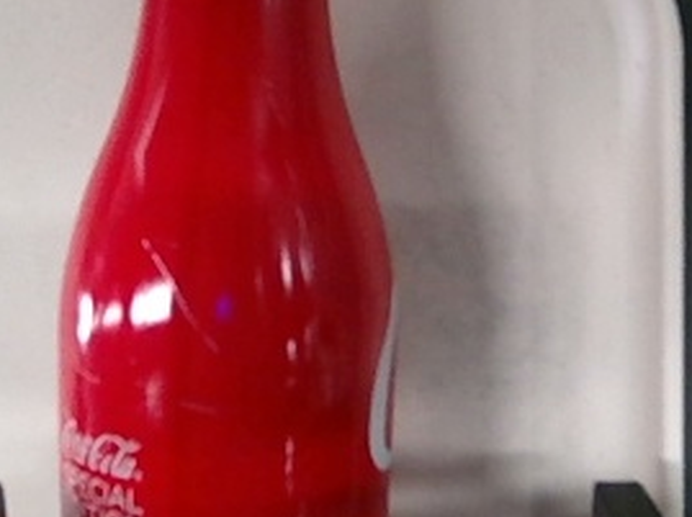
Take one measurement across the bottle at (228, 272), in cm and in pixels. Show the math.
Real size ≈ 4.9 cm
Edges: (65, 272), (392, 272)
Apparent size = 392 - 65 = 327 px
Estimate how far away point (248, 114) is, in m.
0.140
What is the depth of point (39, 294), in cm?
19.9
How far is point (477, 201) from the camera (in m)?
0.180
